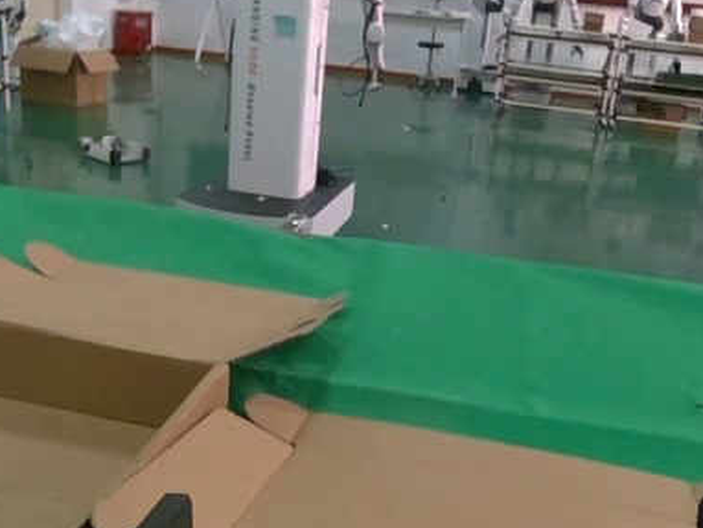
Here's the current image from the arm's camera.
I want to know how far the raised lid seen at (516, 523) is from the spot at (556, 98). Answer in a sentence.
It's about 614 centimeters.
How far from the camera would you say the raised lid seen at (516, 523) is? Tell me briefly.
39 centimeters, roughly.
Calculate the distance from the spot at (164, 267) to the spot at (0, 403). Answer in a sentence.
It's about 25 centimeters.
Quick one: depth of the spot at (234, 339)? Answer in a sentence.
It's about 52 centimeters away.
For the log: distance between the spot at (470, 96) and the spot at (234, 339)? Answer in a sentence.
It comes to 619 centimeters.
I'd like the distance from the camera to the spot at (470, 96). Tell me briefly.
639 centimeters or so.
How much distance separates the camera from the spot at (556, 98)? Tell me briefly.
Roughly 608 centimeters from the viewpoint.
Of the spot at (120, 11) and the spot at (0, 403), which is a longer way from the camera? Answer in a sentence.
I think the spot at (120, 11).
